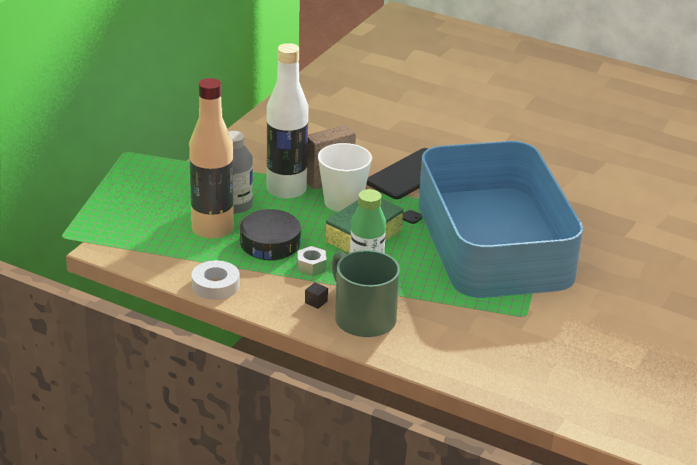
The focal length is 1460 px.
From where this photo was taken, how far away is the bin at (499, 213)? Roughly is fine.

around 214 cm

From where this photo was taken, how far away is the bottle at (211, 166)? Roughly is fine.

around 200 cm

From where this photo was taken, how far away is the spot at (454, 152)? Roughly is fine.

around 215 cm

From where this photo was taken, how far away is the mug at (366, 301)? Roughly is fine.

around 186 cm

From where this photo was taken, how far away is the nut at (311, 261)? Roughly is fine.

around 199 cm

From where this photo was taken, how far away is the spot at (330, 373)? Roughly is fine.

around 300 cm

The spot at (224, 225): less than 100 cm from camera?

no

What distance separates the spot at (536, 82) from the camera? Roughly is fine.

around 249 cm

